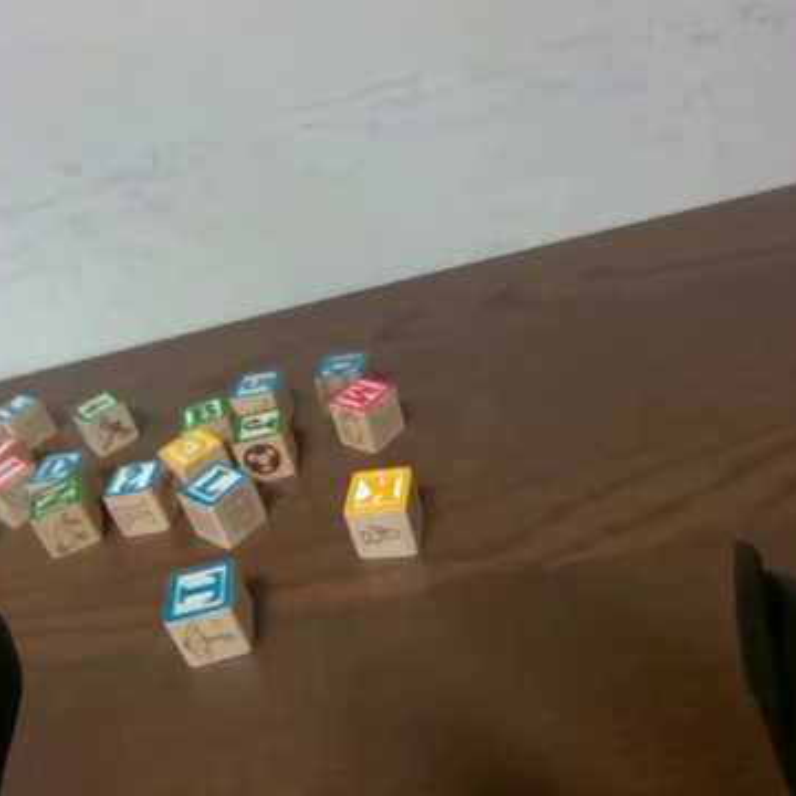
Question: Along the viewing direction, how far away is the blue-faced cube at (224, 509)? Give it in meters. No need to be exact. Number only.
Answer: 0.37

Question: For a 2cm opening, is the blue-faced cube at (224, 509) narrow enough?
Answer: No.

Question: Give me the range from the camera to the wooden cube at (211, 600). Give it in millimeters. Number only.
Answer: 307

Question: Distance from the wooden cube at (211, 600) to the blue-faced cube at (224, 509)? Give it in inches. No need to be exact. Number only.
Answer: 3

